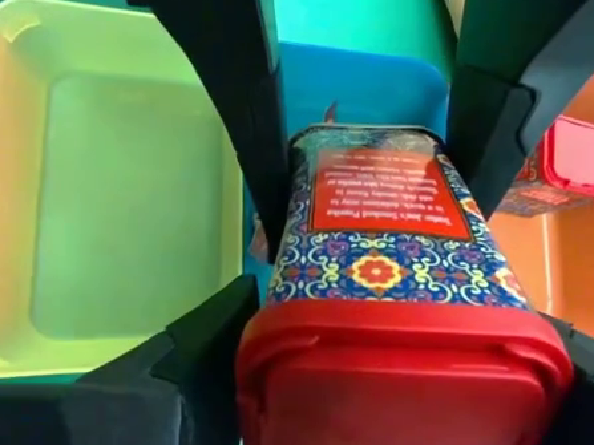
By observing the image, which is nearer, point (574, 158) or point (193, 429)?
point (193, 429)

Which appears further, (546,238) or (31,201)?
(546,238)

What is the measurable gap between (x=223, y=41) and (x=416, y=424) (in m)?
0.07

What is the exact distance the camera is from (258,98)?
0.291 feet

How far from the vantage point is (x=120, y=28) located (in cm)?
24.0

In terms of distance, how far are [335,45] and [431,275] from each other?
299 mm

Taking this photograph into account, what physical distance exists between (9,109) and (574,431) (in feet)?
0.83

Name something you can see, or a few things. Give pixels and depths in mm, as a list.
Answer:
- blue tray (348, 87): 288 mm
- red tin (588, 158): 256 mm

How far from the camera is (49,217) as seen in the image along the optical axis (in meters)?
0.26

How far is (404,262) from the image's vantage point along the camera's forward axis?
0.227ft

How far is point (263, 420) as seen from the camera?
2.45 inches

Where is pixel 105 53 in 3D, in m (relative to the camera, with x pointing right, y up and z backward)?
(-0.115, 0.101, -0.264)

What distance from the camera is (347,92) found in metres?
0.29

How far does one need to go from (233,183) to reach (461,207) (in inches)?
8.88

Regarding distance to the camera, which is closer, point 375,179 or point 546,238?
point 375,179

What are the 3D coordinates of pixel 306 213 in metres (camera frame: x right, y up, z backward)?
(0.002, 0.002, -0.085)

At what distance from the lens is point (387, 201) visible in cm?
8.4

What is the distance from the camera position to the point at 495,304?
62mm
